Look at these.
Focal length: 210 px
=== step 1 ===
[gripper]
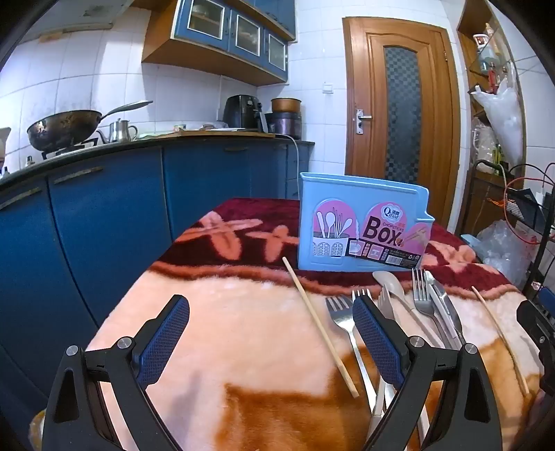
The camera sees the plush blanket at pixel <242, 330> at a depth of 172 millimetres.
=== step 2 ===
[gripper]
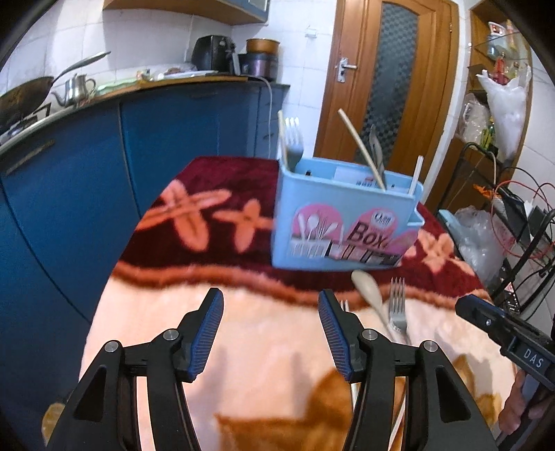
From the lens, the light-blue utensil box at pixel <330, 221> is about 207 millimetres away.
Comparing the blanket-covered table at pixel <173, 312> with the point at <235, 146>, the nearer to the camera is the blanket-covered table at pixel <173, 312>.
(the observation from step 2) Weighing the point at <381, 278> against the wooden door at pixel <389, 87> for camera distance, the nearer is the point at <381, 278>.
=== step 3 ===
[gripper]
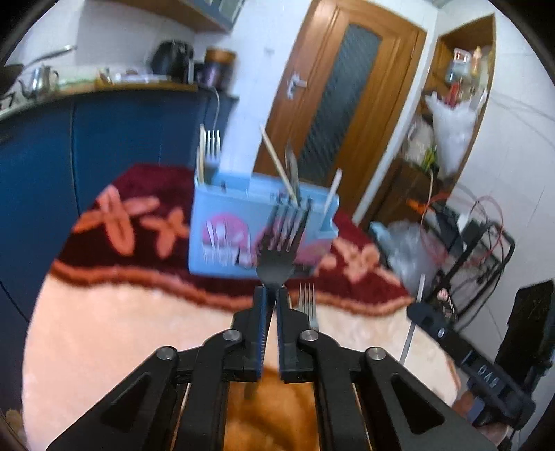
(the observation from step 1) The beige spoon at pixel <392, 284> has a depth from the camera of 217 millimetres.
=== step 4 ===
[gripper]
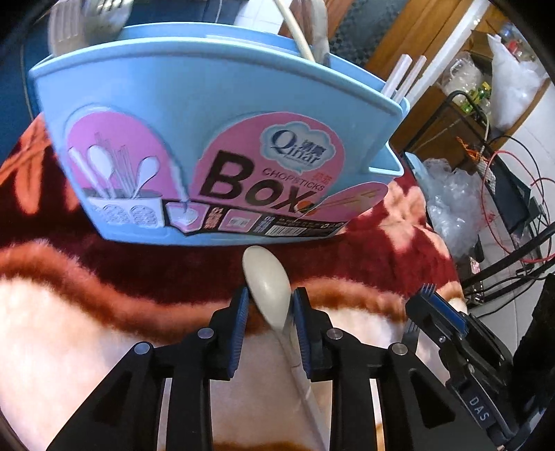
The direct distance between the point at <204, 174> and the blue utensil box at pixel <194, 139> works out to 17 millimetres.
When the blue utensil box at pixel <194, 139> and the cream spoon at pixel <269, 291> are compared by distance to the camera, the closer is the blue utensil box.
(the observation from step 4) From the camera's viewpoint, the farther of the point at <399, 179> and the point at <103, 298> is the point at <399, 179>.
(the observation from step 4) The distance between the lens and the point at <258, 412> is 91 millimetres.
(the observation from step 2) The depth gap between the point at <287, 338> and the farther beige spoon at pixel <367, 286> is 46 millimetres.
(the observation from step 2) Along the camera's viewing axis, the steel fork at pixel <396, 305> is 212 millimetres out.
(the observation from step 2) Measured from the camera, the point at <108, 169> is 446 millimetres away.
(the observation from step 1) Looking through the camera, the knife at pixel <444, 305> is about 175 millimetres away.
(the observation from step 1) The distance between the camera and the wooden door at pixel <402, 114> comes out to 1081 millimetres.
